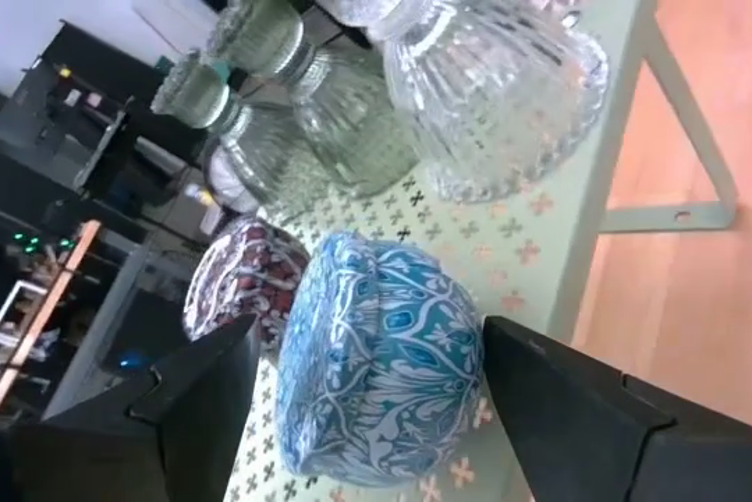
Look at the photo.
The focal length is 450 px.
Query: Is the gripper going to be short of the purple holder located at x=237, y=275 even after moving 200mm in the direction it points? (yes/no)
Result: No.
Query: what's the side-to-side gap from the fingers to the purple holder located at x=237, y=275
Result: Around 48mm left.
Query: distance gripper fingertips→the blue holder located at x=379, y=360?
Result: 21mm, roughly.
